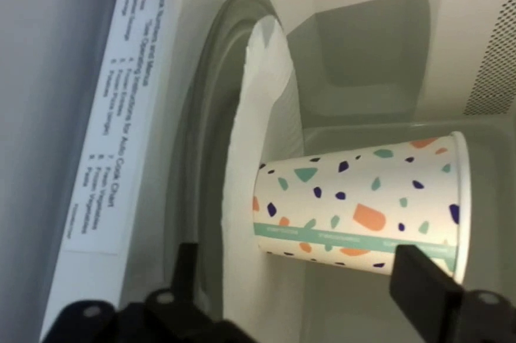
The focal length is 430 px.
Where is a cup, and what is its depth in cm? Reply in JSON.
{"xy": [351, 203], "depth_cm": 23.3}
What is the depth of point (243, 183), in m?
0.24
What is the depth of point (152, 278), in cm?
17.0
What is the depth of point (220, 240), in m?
0.20
